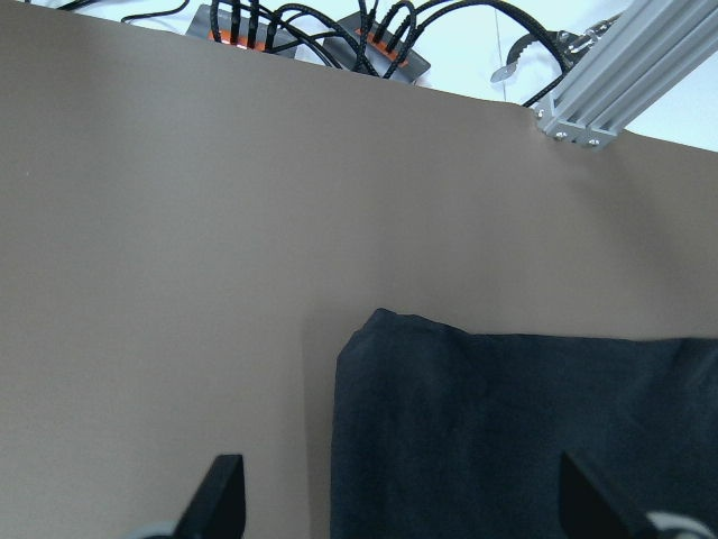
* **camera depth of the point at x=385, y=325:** 35.3 cm.
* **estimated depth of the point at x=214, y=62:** 41.6 cm.
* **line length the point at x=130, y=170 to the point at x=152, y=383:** 15.0 cm.
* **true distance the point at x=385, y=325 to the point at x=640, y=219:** 28.3 cm.
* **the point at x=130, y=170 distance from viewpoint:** 35.9 cm.
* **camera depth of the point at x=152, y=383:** 30.4 cm.
